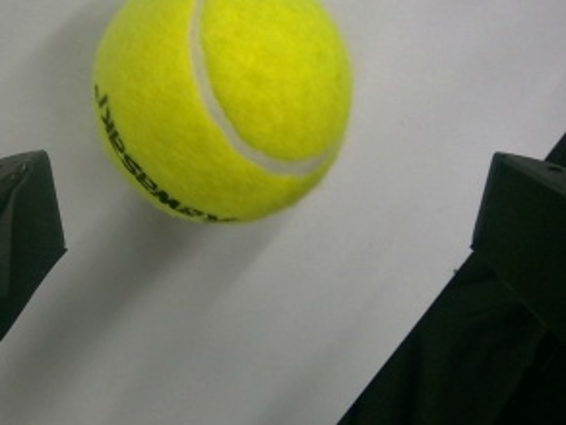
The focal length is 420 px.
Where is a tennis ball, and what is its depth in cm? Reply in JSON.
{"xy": [223, 82], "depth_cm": 8.4}
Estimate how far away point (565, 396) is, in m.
0.239
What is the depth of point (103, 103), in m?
0.094
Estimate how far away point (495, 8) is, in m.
0.185
